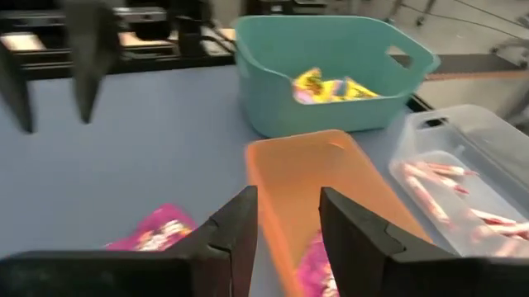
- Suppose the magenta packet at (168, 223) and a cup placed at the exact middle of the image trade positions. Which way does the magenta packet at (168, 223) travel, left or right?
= right
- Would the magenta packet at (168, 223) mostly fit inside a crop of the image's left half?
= yes
